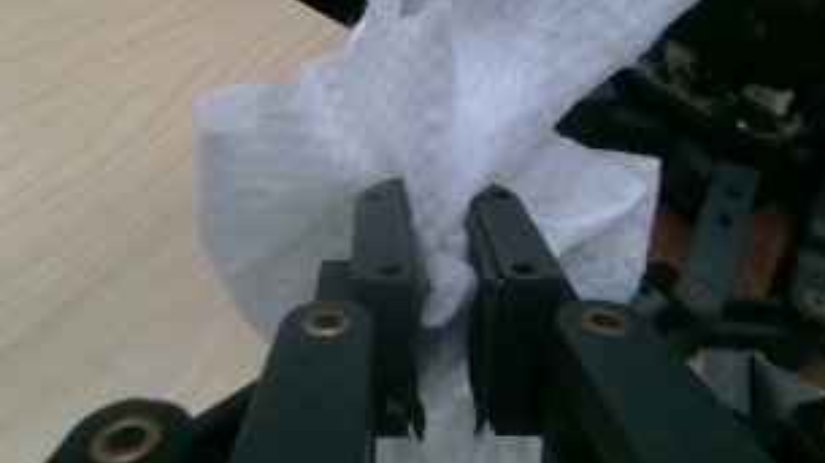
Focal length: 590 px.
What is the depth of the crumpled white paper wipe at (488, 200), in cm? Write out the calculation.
Real size ~ 8.2 cm
Endpoints: (199, 138), (649, 235)
Size in the image = sqrt((649 - 199)**2 + (235 - 138)**2) = 460 px
Distance = focal length * real size / size in the image = 590 * 8.2 / 460 = 10.5 cm
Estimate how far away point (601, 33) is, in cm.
10.0
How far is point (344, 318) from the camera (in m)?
0.068
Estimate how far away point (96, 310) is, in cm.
25.0
